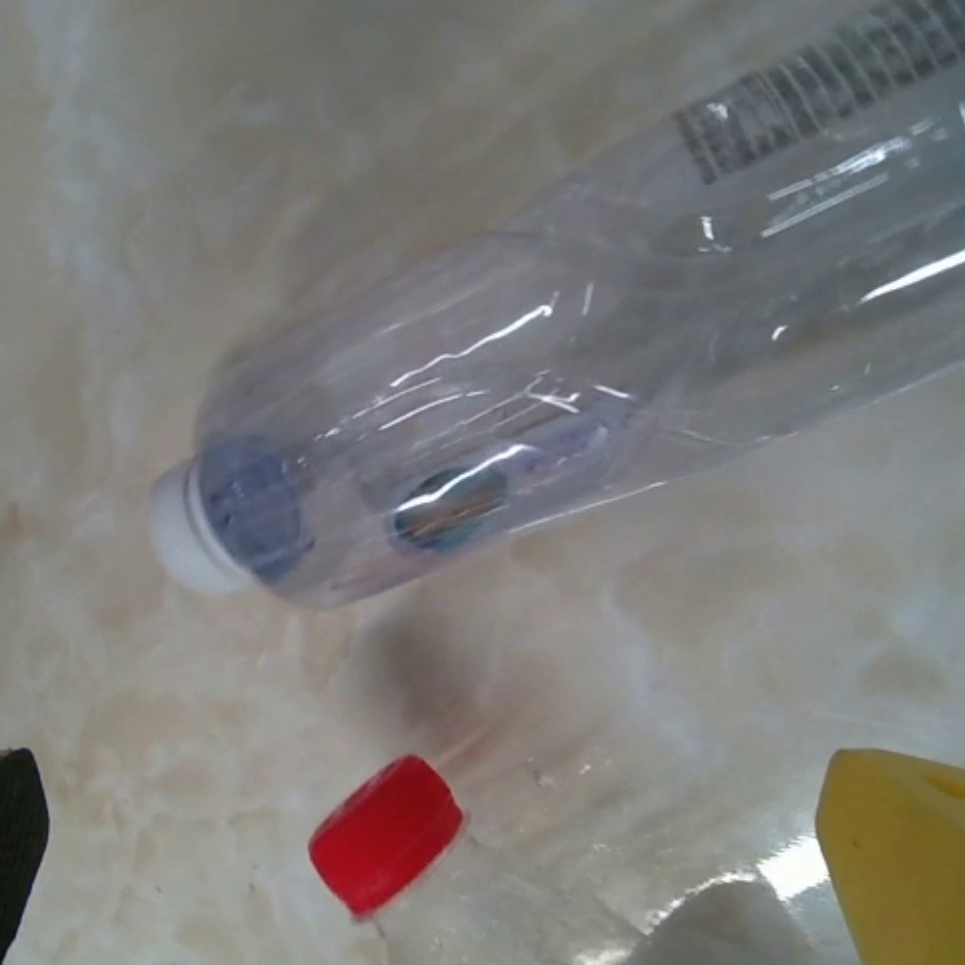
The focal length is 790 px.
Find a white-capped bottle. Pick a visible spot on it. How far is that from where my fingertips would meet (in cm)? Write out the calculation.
Where the fingertips would meet: pixel (431, 789), depth ≈ 9.3 cm
White-capped bottle: pixel (588, 413), depth ≈ 17.2 cm
Ahead = object depth - fingertip depth = 17.2 - 9.3 = 7.9 cm
Right of the fingertips ≈ 3.4 cm
Down from the fingertips ≈ -5.2 cm
Distance = √(ahead² + right² + down²) = √(7.9² + 3.4² + (-5.2)²) = 10.1 cm
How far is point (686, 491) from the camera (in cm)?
16.6
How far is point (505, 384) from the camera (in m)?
0.18
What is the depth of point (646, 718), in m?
0.18
